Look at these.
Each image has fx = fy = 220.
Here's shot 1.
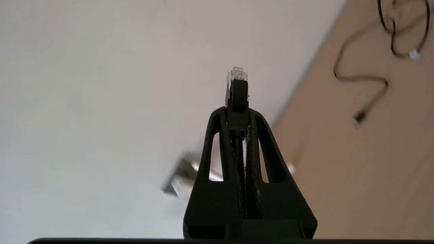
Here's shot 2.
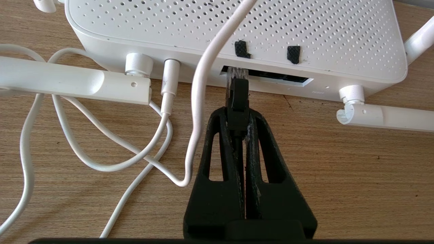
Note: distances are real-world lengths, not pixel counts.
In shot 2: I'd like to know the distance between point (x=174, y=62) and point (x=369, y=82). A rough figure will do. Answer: 6 inches.
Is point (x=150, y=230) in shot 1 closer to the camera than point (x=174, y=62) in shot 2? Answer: No.
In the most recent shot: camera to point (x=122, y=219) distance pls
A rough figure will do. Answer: 6 inches.
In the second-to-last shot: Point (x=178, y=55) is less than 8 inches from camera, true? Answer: No.
